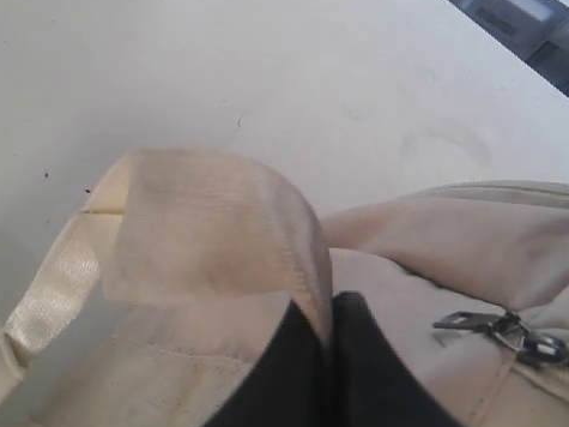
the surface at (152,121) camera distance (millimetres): 368
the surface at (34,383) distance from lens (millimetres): 274
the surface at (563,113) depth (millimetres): 534
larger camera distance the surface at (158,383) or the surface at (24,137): surface at (24,137)
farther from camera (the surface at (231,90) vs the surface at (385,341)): surface at (231,90)
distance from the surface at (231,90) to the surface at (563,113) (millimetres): 325
